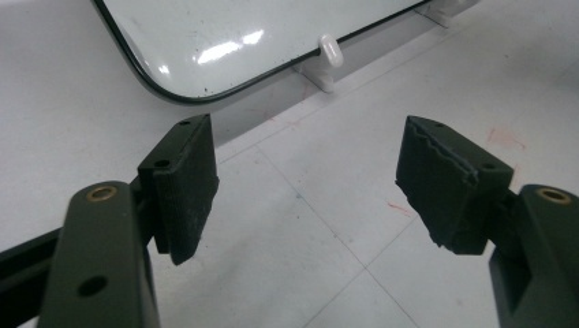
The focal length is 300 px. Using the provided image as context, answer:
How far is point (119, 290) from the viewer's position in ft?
0.165

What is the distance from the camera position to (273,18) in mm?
176

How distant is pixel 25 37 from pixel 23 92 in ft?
0.185

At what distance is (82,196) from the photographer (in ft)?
0.242

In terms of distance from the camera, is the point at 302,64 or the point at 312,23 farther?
the point at 302,64

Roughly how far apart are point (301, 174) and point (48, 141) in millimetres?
143

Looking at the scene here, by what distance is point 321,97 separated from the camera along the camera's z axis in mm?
212

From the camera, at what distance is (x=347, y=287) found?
140 millimetres

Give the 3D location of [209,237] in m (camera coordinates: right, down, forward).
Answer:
(-0.039, 0.036, 0.146)

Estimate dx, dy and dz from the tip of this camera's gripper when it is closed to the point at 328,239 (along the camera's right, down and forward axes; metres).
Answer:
(0.015, 0.044, 0.045)

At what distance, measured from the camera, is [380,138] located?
19.8cm

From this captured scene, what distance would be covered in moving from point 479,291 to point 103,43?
11.23 inches

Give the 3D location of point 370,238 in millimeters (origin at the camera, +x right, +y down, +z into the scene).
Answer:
(43, 39, 156)

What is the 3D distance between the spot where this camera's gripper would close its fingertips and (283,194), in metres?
0.061

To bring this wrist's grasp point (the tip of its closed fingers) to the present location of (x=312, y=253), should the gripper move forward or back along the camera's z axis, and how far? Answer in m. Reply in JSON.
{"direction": "forward", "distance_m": 0.040}

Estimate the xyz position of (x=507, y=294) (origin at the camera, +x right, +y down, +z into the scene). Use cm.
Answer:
(4.8, 2.9, 6.5)

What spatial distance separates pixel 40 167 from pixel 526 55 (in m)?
0.398

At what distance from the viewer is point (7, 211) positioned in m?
0.140

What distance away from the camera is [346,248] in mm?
152

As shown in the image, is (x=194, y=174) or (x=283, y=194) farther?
(x=283, y=194)

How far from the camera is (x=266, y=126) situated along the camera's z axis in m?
0.191

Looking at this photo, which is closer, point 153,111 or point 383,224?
point 383,224

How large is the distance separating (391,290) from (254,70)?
0.137 metres

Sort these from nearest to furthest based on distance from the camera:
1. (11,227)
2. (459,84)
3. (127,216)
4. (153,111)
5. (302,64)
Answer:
(127,216)
(11,227)
(153,111)
(302,64)
(459,84)

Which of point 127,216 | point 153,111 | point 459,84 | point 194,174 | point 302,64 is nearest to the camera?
point 127,216

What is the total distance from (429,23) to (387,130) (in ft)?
0.540

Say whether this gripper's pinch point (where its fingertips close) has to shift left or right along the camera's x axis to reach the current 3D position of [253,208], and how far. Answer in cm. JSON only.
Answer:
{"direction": "left", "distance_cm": 2.4}
